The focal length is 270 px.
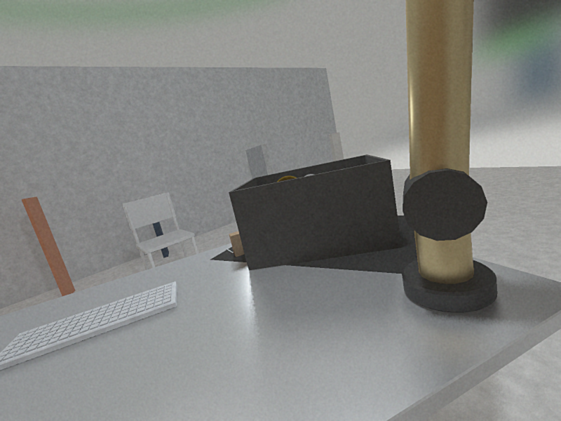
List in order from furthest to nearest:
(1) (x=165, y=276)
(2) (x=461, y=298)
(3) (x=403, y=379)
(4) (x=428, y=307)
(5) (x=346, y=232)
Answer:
(1) (x=165, y=276)
(5) (x=346, y=232)
(4) (x=428, y=307)
(2) (x=461, y=298)
(3) (x=403, y=379)

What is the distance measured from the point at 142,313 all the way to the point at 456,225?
0.64 meters

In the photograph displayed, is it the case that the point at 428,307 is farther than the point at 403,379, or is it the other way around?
the point at 428,307

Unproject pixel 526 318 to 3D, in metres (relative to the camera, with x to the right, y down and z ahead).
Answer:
(0.342, 0.151, 0.382)

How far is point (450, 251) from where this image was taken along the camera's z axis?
424 millimetres

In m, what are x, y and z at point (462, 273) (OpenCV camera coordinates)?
(0.286, 0.099, 0.431)

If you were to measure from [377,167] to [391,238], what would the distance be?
18.0 centimetres

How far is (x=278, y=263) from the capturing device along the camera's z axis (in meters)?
0.73

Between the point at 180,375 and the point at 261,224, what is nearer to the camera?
the point at 180,375

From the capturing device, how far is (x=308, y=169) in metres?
0.95

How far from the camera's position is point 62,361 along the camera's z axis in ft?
1.71

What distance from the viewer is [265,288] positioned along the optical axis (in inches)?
24.93

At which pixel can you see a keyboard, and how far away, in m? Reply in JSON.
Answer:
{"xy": [88, 325], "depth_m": 0.605}

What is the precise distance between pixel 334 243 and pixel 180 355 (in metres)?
0.42

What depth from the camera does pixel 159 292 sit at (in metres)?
0.70

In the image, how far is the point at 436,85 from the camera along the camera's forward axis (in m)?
0.37

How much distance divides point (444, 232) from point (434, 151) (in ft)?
0.39

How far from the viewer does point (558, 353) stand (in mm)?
1103
